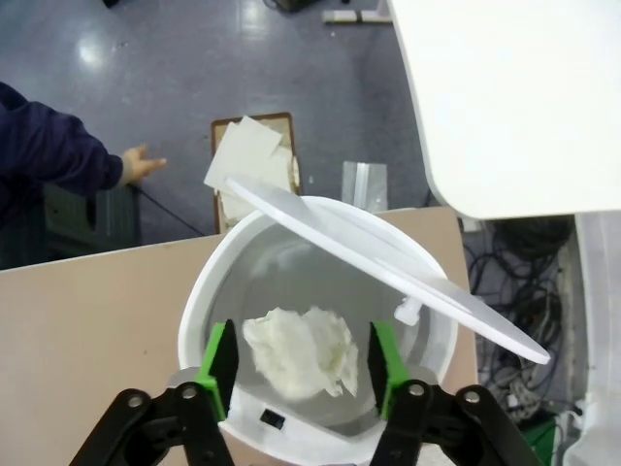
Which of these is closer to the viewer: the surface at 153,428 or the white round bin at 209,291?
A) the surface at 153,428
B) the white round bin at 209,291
A) the surface at 153,428
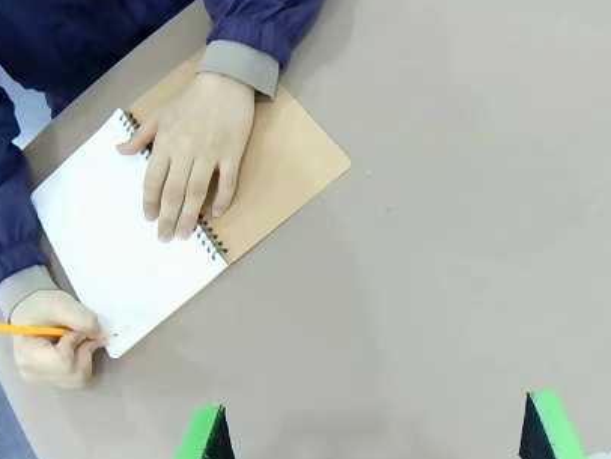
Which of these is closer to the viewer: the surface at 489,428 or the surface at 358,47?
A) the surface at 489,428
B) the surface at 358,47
A) the surface at 489,428
